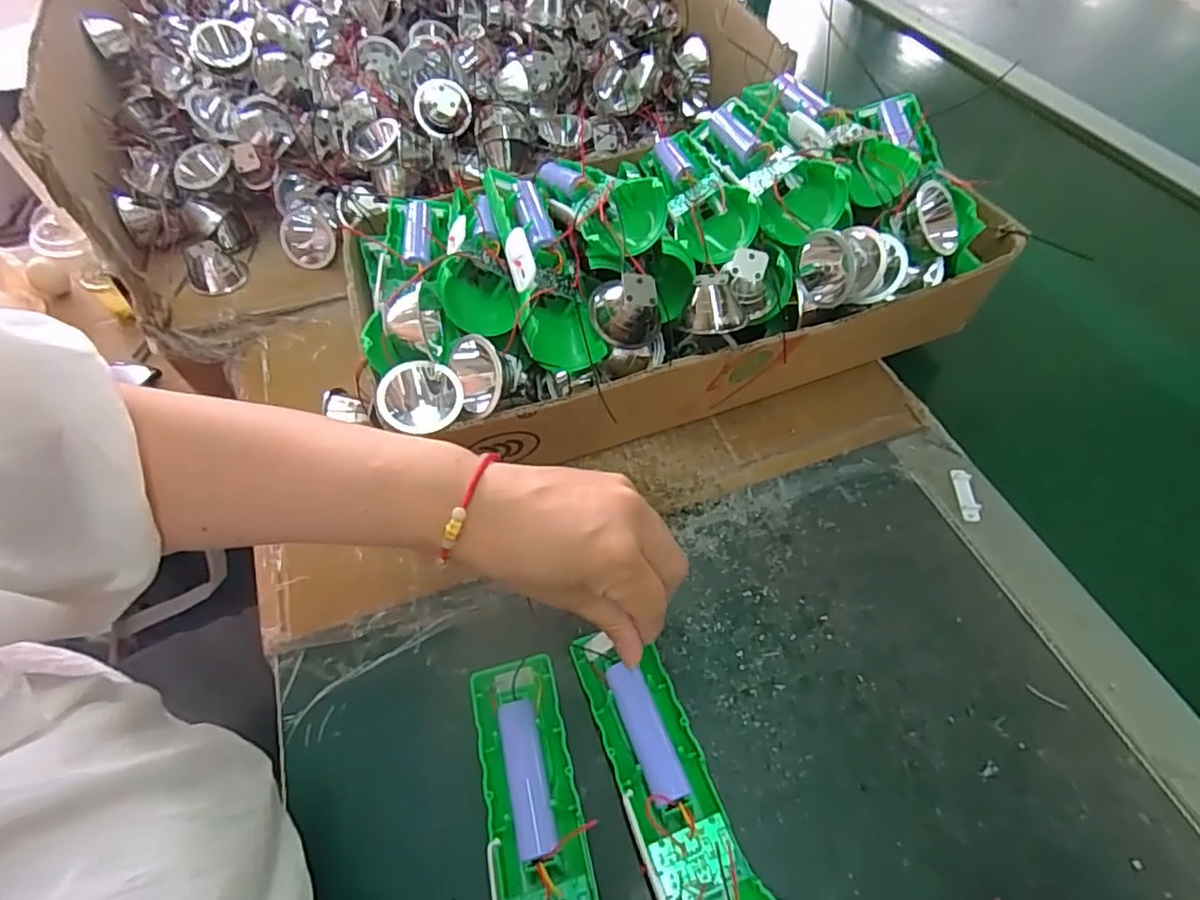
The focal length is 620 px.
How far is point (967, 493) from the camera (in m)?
0.384
